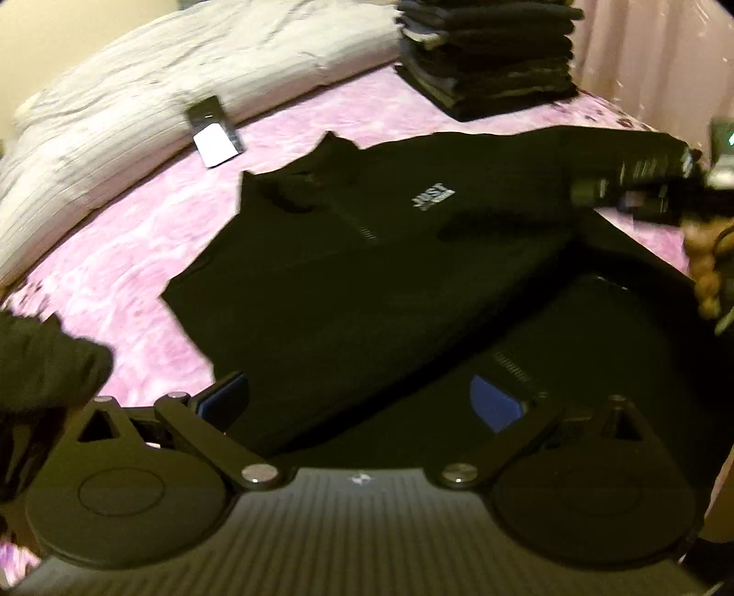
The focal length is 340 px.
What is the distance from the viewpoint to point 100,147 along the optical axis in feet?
1.460

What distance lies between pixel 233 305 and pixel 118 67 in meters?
1.056

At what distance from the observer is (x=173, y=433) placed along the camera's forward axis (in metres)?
0.076

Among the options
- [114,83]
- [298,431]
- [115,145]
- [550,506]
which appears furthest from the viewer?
[114,83]

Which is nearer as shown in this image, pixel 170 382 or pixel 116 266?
pixel 170 382

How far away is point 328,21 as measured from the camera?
74.6 centimetres

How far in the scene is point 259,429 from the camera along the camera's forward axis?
0.807ft

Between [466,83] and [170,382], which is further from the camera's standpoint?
[466,83]

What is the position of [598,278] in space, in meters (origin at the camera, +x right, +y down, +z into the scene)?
(0.249, -0.016, 0.305)

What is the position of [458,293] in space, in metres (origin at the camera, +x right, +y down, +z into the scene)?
(0.085, 0.000, 0.310)

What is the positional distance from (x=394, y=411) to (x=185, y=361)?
0.727ft

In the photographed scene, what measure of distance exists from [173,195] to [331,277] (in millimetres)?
356

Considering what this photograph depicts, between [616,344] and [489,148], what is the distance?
1.084 feet

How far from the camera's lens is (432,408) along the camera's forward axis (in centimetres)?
24.8

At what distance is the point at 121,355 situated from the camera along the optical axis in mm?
323

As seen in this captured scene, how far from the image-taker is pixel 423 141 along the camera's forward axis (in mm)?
480

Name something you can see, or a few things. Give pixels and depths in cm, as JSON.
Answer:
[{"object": "small pale logo", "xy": [431, 195], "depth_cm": 40.1}, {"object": "pink bedspread", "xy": [138, 257], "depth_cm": 41.5}, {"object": "dark phone-like slab", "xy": [214, 131], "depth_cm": 53.2}, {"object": "rumpled white duvet", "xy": [160, 92], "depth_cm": 52.2}]

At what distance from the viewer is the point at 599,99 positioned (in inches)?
22.43
